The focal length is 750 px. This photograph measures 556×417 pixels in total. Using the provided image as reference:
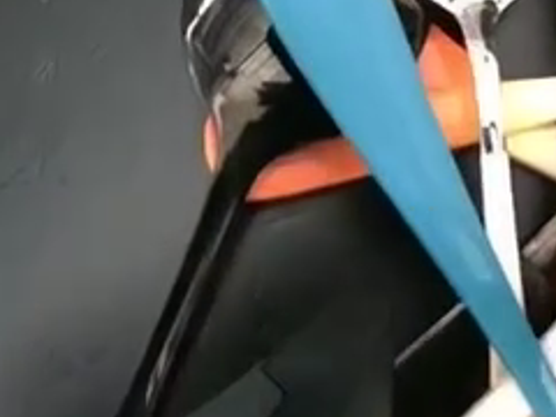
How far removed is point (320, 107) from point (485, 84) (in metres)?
0.026

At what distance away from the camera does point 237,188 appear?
116 millimetres

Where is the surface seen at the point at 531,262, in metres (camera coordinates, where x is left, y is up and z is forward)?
(-0.042, -0.009, 0.120)

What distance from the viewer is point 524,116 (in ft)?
0.390

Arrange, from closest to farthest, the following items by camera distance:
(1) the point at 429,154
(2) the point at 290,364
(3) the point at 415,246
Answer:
(2) the point at 290,364 → (1) the point at 429,154 → (3) the point at 415,246

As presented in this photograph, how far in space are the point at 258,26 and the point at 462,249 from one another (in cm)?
4.2

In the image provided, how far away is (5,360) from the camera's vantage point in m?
0.119

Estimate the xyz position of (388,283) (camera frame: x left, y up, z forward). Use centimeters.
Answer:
(-1.8, -1.2, 12.1)

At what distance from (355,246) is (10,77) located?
0.193ft

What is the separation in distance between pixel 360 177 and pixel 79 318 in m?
0.047

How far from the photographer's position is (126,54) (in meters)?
0.121

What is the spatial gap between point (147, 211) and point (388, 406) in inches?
1.91

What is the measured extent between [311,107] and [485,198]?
0.104 ft

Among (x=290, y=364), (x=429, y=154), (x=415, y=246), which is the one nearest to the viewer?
(x=290, y=364)

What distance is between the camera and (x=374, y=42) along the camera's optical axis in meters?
0.099

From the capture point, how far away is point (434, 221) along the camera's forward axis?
3.95 inches

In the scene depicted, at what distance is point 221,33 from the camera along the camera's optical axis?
11.0cm

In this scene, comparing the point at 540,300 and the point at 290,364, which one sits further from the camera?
the point at 540,300

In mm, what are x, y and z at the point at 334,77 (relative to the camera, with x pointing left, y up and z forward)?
(-8, 17, 99)

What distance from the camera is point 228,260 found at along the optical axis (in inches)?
4.77

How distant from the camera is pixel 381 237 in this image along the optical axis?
0.121 metres

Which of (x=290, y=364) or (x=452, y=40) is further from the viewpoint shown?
(x=452, y=40)
